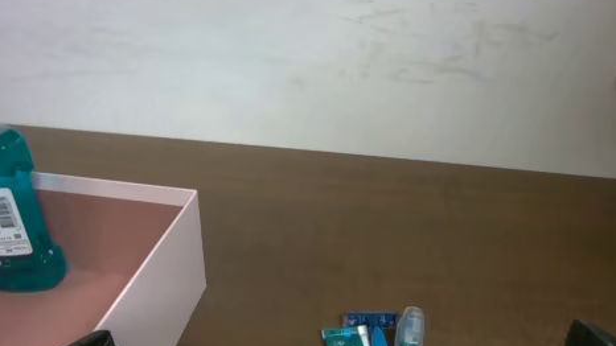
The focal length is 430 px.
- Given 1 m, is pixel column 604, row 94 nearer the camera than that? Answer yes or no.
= yes
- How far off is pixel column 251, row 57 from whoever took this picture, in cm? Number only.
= 59.4
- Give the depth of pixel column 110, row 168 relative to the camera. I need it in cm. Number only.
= 55.4
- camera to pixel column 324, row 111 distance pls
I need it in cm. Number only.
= 61.6
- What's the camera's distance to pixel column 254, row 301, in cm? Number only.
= 34.7
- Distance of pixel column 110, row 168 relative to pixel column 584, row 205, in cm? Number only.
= 60.9
